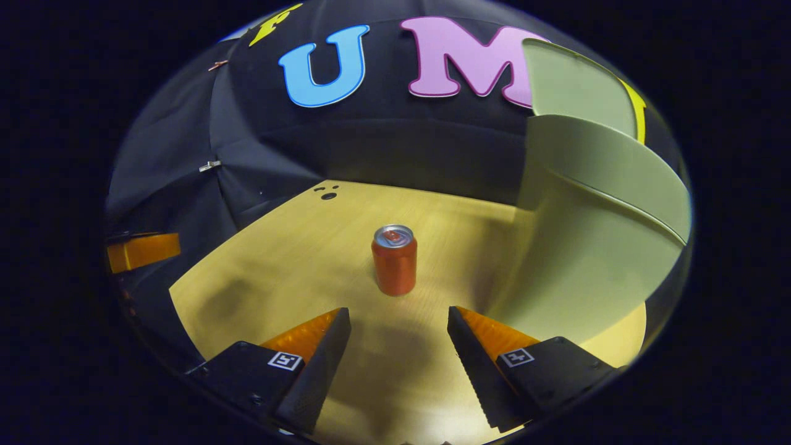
Input: Jaw opening for the can at x=393, y=246? Give it in centimetres. Number only.
Output: 5.7
Input: What's the depth to the can at x=393, y=246? Give it in centimetres. Number only.
Output: 24.6
